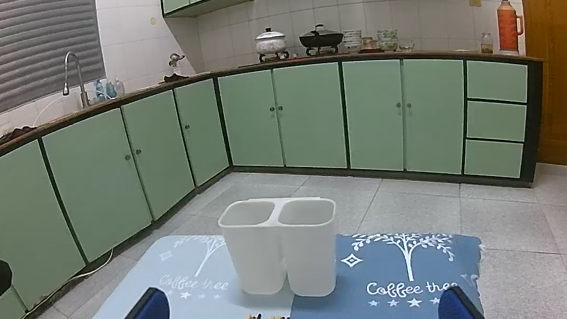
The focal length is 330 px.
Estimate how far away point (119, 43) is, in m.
1.92
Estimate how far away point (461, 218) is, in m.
1.51
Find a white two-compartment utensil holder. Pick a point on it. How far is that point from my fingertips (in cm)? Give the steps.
Where the fingertips would meet: pixel (307, 290), depth ≈ 12.9 cm
White two-compartment utensil holder: pixel (275, 237), depth ≈ 41.4 cm
Forward = object depth - fingertip depth = 41.4 - 12.9 = 28.5 cm
Right of the fingertips ≈ -3.8 cm
Down from the fingertips ≈ 1.1 cm
Distance = sqrt(forward^2 + right^2 + down^2) = sqrt(28.5^2 + (-3.8)^2 + 1.1^2) = 28.8 cm
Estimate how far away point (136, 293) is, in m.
0.49
